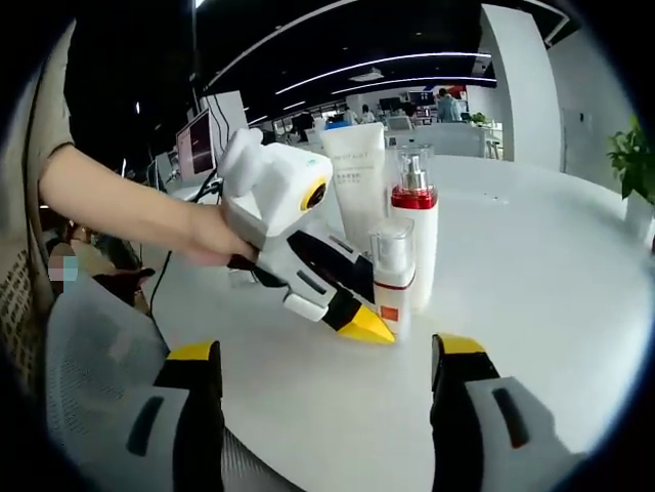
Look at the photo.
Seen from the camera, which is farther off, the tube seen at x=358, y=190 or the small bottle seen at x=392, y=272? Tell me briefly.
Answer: Looks like the tube.
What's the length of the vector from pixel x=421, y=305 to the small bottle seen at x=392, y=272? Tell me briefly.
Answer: Around 9.9 cm, point to point.
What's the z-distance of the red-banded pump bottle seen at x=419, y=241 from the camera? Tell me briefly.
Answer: Maybe 16.8 cm.
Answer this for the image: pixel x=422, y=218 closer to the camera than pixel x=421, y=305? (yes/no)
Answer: Yes.
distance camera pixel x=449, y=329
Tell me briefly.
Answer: Somewhere near 17.8 cm.
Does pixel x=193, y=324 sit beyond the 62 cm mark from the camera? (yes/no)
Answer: No.
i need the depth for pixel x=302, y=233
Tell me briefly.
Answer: 19.0 cm from the camera.
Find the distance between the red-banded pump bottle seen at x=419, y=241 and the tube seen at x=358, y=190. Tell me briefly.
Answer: Around 6.9 cm, point to point.
